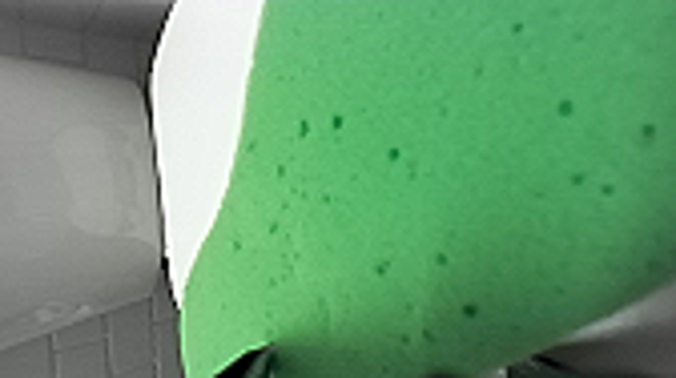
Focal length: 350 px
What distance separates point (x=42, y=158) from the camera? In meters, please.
approximately 0.353 meters

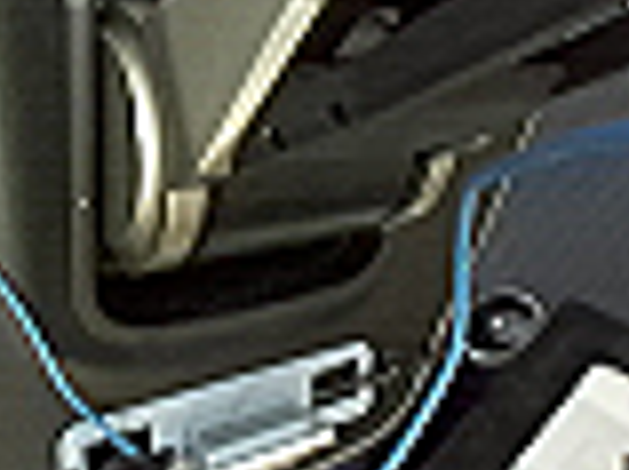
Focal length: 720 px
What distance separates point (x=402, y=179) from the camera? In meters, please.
approximately 0.369 meters

